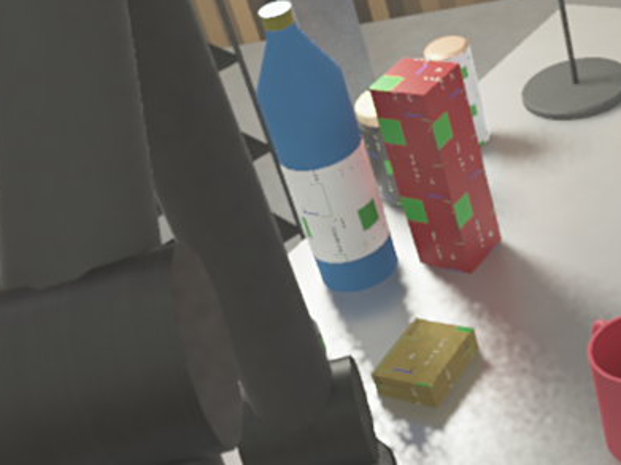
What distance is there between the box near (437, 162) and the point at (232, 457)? 13.5 inches
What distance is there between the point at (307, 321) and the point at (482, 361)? 11.3 inches
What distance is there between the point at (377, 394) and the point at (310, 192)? 8.7 inches
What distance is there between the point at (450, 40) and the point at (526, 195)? 8.4 inches
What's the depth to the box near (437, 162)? 46.1 inches
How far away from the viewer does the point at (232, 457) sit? 44.0 inches
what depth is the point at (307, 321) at 35.2 inches
